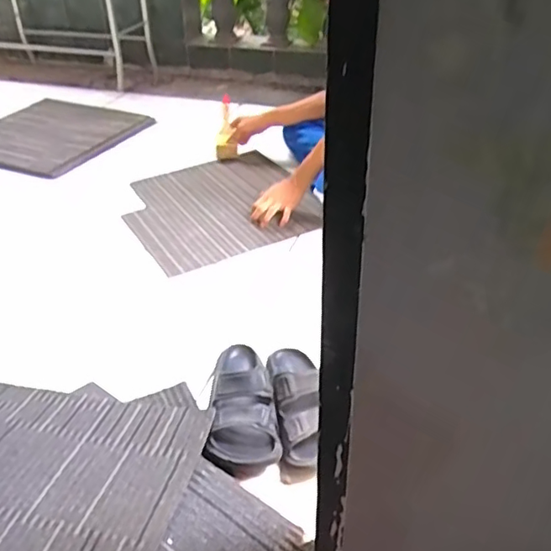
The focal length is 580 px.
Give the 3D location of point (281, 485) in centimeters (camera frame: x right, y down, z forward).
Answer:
(0.9, 30.5, 84.3)

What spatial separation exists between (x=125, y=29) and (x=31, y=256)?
1.067 metres

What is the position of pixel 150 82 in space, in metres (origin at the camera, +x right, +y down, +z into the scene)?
(-0.528, -0.816, 2.447)

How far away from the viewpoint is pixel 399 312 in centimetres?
34.5

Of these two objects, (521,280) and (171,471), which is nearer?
(521,280)

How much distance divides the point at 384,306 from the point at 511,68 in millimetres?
151

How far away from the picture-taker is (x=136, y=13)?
2257 mm

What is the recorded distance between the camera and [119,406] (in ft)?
3.059

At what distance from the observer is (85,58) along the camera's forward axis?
2.407m

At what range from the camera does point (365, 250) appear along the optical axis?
1.076 ft

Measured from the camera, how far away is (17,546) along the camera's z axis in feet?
2.367

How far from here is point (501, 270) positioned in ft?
0.999

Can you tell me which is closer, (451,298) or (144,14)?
(451,298)

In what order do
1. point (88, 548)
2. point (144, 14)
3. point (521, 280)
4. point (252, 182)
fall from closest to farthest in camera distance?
point (521, 280) < point (88, 548) < point (252, 182) < point (144, 14)

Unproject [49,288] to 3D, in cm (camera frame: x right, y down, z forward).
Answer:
(-68.3, 3.9, 174.6)

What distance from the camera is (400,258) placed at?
1.068 feet

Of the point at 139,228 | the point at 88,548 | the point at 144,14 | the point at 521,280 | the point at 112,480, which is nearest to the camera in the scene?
the point at 521,280

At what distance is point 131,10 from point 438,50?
2282mm

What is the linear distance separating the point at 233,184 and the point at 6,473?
39.20 inches

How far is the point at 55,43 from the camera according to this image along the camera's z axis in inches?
99.93

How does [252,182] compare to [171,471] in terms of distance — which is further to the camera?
[252,182]

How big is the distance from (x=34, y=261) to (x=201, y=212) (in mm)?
578

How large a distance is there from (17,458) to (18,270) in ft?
3.180
